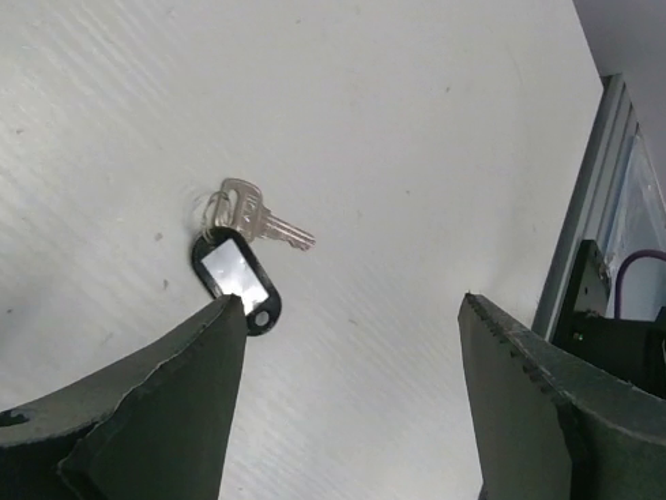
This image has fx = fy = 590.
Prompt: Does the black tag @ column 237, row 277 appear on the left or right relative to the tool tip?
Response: Left, no doubt.

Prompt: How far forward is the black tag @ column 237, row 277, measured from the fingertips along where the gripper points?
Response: It's 49 mm.

